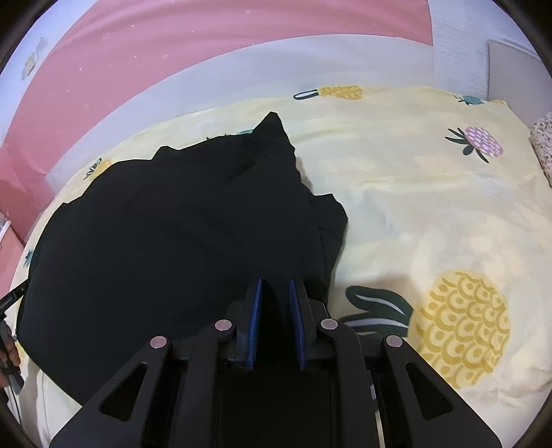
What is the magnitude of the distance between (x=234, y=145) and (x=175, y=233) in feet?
0.384

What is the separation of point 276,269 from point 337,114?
14.57 inches

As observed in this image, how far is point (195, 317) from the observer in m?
0.123

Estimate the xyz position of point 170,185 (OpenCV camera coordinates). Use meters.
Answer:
(-0.099, -0.045, 0.182)

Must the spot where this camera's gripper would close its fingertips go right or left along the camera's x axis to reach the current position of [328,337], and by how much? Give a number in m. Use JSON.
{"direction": "right", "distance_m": 0.019}

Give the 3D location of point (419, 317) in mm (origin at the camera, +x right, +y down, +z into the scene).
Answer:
(110, 65, 126)

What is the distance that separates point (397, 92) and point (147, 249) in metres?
0.636

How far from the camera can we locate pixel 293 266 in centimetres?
13.0

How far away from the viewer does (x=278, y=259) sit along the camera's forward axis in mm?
135

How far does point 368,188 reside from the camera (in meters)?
0.227

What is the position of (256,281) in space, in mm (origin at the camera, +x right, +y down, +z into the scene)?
(-10, 26, 112)

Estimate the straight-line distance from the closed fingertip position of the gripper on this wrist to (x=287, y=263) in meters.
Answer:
0.018

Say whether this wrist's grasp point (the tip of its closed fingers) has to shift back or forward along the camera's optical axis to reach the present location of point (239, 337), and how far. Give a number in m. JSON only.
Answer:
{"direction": "back", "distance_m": 0.058}

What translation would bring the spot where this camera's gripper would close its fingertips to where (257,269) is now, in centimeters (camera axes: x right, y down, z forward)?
(-1.2, -1.3, 0.5)

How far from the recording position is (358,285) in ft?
0.517

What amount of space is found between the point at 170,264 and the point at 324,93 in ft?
1.665

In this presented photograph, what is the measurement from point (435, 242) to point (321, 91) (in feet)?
1.514

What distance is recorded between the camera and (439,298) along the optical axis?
0.425 feet

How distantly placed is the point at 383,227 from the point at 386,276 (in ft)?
0.179

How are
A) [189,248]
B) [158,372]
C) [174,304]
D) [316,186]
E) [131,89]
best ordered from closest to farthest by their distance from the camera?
[158,372] → [174,304] → [189,248] → [316,186] → [131,89]

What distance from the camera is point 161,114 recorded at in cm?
50.5

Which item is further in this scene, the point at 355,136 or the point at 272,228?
the point at 355,136

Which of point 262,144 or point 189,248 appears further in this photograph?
point 262,144

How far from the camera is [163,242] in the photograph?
0.493 feet

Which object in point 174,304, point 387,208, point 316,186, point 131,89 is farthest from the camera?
point 131,89

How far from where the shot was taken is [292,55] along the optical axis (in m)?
0.405

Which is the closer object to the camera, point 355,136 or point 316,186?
point 316,186
